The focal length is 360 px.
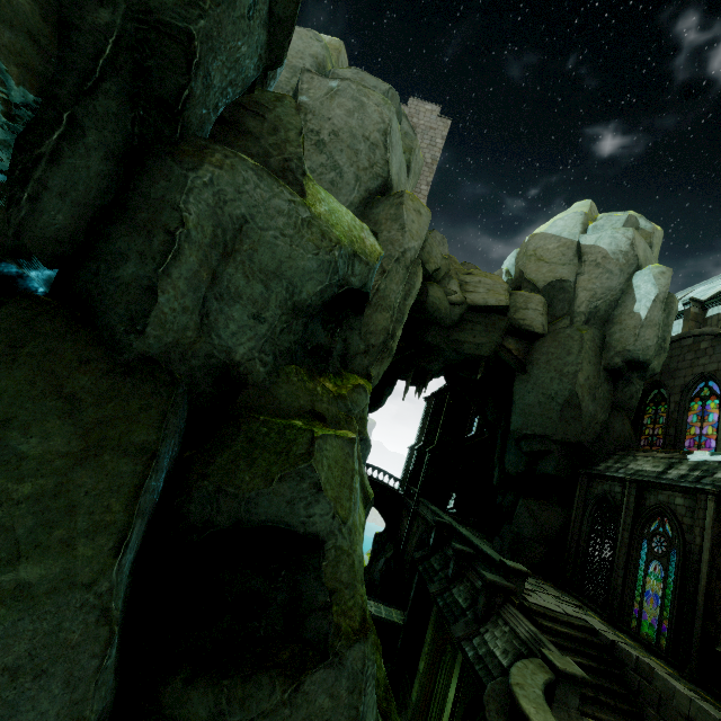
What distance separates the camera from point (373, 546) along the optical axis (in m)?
34.6

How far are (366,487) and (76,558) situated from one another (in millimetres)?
3803

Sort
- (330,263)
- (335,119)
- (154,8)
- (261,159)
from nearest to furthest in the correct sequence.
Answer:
(154,8) → (330,263) → (261,159) → (335,119)

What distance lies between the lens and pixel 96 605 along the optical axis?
2.88m

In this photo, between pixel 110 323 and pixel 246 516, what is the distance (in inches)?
95.5

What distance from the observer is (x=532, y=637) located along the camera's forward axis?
11773 millimetres

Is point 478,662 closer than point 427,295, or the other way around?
point 478,662

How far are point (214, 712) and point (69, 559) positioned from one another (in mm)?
1881

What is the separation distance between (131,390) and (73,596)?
5.69 feet

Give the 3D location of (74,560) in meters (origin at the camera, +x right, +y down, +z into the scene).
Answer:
(-2.28, 1.59, 2.88)

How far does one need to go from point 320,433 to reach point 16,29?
14.6 feet

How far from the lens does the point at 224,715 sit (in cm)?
318

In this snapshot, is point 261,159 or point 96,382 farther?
point 261,159

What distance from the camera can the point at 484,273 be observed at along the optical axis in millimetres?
21578

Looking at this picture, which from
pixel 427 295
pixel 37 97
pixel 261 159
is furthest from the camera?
pixel 427 295

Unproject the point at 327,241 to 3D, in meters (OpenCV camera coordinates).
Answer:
(-0.50, -1.78, 5.40)

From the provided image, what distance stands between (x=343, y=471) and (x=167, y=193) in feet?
12.4

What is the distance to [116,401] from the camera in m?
3.49

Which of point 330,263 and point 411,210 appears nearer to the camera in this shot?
point 330,263

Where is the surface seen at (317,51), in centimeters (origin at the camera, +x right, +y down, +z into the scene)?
(-141, -1002, 1168)

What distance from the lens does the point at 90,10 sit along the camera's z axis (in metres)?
3.34

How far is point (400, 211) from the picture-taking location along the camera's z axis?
985 cm

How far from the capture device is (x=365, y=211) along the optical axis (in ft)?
33.7
